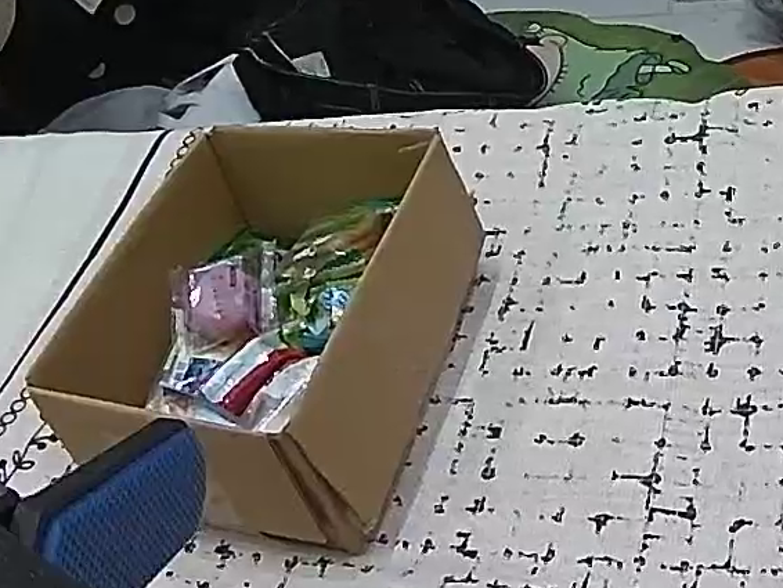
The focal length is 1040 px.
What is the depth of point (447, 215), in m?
0.535
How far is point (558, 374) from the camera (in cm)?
52.3
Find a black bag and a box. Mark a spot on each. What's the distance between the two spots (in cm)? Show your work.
Black bag: at (370, 33), depth ≈ 133.5 cm
Box: at (316, 478), depth ≈ 41.9 cm
Difference across the image ≈ 34.1 cm
Depth difference = 133.5 − 41.9 = 91.6 cm
Straight-line distance = √(difference across the image² + depth difference²) = √(34.1² + 91.6²) = 97.7 cm
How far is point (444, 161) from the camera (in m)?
0.533
